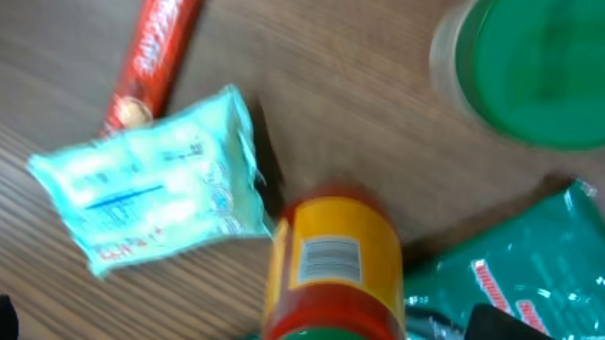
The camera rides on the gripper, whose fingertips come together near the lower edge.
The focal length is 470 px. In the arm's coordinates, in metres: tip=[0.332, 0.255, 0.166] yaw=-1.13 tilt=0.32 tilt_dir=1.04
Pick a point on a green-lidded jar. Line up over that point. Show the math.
Green-lidded jar: pixel (562, 50)
Going straight down, the gripper lands at: (298, 166)
Error right in the image ≈ 0.092 m
Error up in the image ≈ 0.058 m
Image right, in the arm's axes = (cos(yaw), sin(yaw)) = (cos(-1.13), sin(-1.13)) = (0.427, -0.904)
Image up, in the arm's axes = (-sin(yaw), cos(yaw)) = (0.904, 0.427)
Move = error right × image right + error up × image up = 0.092 × (0.427, -0.904) + 0.058 × (0.904, 0.427) = (0.092, -0.058) m
Target = tip + move = (0.332, 0.255) + (0.092, -0.058) = (0.424, 0.197) m
Distance to move = √(0.092² + (-0.058)²) = 0.109 m
Already lined up (within 0.02 m)? 0.109 ≥ 0.02, so no
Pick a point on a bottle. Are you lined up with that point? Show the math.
Bottle: pixel (333, 333)
Going straight down, the gripper lands at: (298, 166)
Error right in the image ≈ 0.020 m
Error up in the image ≈ -0.019 m
Image right, in the arm's axes = (cos(yaw), sin(yaw)) = (cos(-1.13), sin(-1.13)) = (0.427, -0.904)
Image up, in the arm's axes = (-sin(yaw), cos(yaw)) = (0.904, 0.427)
Move = error right × image right + error up × image up = 0.020 × (0.427, -0.904) + (-0.019) × (0.904, 0.427) = (-0.009, -0.026) m
Target = tip + move = (0.332, 0.255) + (-0.009, -0.026) = (0.323, 0.229) m
Distance to move = √((-0.009)² + (-0.026)²) = 0.028 m
Lined up (within 0.02 m)? 0.028 ≥ 0.02, so no
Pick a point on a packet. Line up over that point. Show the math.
Packet: pixel (151, 187)
Going straight down, the gripper lands at: (298, 166)
Error right in the image ≈ -0.076 m
Error up in the image ≈ -0.008 m
Image right, in the arm's axes = (cos(yaw), sin(yaw)) = (cos(-1.13), sin(-1.13)) = (0.427, -0.904)
Image up, in the arm's axes = (-sin(yaw), cos(yaw)) = (0.904, 0.427)
Move = error right × image right + error up × image up = -0.076 × (0.427, -0.904) + (-0.008) × (0.904, 0.427) = (-0.040, 0.065) m
Target = tip + move = (0.332, 0.255) + (-0.040, 0.065) = (0.292, 0.320) m
Distance to move = √((-0.040)² + 0.065²) = 0.076 m
Already lined up (within 0.02 m)? 0.076 ≥ 0.02, so no
